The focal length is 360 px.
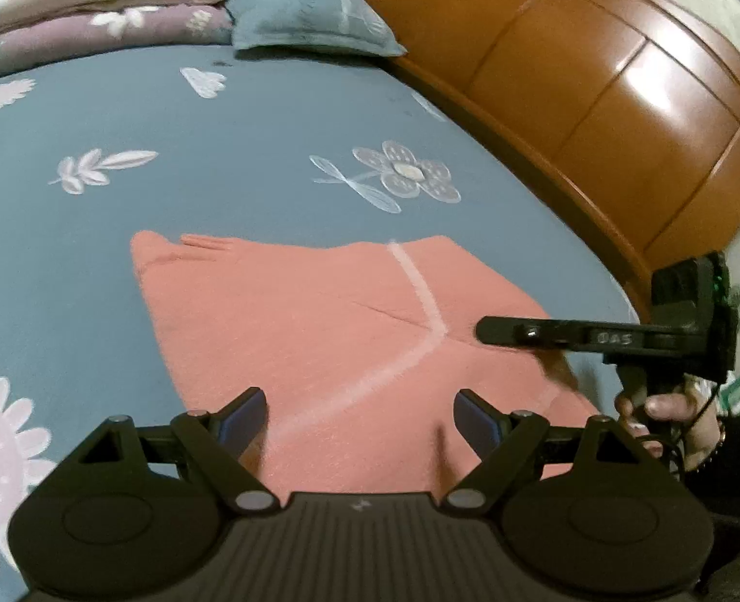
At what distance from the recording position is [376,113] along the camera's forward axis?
593 millimetres

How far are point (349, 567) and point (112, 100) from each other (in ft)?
1.870

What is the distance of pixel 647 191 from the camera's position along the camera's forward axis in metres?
0.500

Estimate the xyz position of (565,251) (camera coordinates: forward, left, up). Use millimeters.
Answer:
(549, -334, 87)

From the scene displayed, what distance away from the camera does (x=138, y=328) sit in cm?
20.9

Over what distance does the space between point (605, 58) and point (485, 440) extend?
773 mm

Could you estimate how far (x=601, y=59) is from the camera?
479 millimetres

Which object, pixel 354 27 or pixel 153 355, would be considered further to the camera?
pixel 354 27

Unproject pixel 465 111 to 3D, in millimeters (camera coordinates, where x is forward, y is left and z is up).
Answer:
(698, -213, 419)

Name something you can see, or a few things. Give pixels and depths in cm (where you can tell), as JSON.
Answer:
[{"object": "salmon-pink knit sweater", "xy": [325, 330]}, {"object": "wooden headboard", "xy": [607, 103], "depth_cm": 50.3}, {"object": "blue flowered bed sheet", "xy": [229, 142], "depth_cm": 37.5}, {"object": "blue pillow", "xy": [310, 18], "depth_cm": 58.2}]

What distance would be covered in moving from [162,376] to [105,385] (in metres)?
0.041

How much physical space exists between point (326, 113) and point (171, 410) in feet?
1.619

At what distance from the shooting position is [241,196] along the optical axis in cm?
32.7

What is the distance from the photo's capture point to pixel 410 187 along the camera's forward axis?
0.462 meters

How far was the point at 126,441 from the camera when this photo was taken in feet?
0.226

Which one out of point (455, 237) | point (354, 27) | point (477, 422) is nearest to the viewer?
point (477, 422)

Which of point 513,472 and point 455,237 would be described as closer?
point 513,472

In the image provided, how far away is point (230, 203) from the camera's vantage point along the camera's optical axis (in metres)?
0.315
